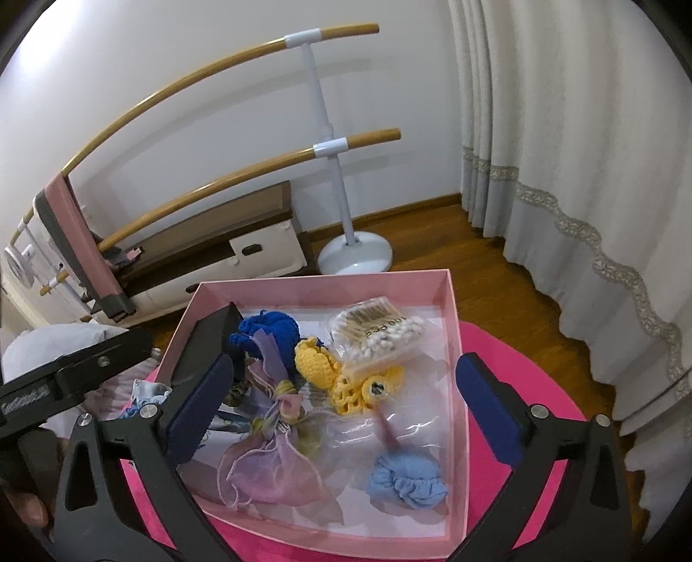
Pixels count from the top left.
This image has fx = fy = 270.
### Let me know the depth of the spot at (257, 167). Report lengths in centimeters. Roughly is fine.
Its depth is about 97 cm.

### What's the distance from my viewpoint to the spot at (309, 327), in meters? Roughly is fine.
About 0.29 m from the camera.

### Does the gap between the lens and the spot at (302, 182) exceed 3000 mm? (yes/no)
No

